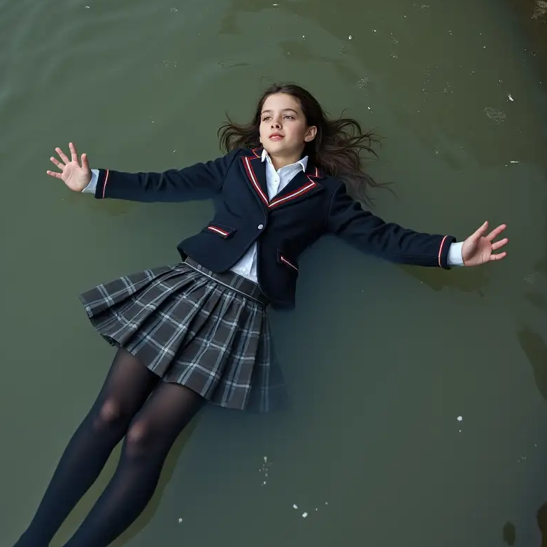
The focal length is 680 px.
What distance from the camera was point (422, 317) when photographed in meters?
3.22

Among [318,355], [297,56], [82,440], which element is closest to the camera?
[82,440]

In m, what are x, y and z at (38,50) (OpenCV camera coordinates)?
(-1.36, -1.29, 3.88)

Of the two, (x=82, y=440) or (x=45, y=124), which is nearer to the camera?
(x=82, y=440)

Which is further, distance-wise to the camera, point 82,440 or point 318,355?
point 318,355

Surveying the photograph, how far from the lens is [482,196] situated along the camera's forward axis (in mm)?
3480

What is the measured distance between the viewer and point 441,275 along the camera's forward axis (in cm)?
332

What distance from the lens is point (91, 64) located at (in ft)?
12.6

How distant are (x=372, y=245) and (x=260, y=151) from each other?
2.30 feet

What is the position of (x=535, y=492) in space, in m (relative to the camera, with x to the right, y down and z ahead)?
(1.09, 0.91, 2.88)

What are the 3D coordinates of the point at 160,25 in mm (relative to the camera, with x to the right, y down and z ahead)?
(-671, -1473, 3982)

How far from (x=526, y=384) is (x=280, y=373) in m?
1.12

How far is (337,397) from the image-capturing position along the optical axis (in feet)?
10.1

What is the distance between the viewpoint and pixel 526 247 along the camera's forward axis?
11.0ft

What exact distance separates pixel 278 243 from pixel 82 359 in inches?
41.3

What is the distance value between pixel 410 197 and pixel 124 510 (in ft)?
6.61

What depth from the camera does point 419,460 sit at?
2.94 m

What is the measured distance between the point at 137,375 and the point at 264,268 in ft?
2.24

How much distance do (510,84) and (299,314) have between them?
1837 millimetres

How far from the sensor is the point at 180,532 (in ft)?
9.17

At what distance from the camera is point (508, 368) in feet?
10.2

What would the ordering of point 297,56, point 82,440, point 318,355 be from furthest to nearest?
point 297,56, point 318,355, point 82,440
